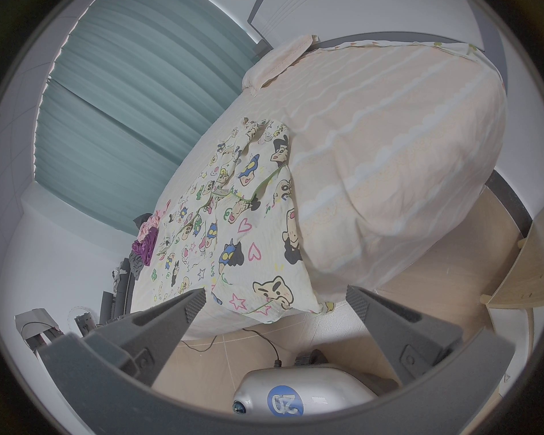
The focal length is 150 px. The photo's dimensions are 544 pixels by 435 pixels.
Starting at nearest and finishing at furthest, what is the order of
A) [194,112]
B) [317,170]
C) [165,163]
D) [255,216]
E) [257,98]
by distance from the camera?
1. [317,170]
2. [255,216]
3. [257,98]
4. [194,112]
5. [165,163]

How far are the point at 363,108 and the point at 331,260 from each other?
0.721ft

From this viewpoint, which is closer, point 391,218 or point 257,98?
point 391,218

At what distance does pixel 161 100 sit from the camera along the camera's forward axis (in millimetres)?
1021

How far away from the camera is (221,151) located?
18.12 inches

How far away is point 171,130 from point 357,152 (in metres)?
1.858

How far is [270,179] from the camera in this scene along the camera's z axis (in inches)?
8.53

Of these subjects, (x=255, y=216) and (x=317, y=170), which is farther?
(x=255, y=216)

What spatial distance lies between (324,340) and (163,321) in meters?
0.575

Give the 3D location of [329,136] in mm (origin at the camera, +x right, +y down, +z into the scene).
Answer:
(82, -116, 188)

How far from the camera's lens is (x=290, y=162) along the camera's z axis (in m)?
0.216

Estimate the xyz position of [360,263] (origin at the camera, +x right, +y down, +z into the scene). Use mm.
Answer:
(106, 55, 158)

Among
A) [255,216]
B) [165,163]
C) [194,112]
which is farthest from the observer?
[165,163]

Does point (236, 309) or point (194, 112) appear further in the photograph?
point (194, 112)

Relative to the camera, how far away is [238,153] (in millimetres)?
327

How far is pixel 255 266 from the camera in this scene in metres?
0.179

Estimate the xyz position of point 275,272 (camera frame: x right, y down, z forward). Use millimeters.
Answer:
(4, 61, 160)

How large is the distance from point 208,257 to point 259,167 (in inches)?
7.21

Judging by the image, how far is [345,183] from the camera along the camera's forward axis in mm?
149

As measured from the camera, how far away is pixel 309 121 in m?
0.231

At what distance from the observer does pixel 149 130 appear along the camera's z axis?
1.176 metres

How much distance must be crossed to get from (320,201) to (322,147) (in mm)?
86

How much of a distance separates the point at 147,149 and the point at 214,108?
35.36 inches
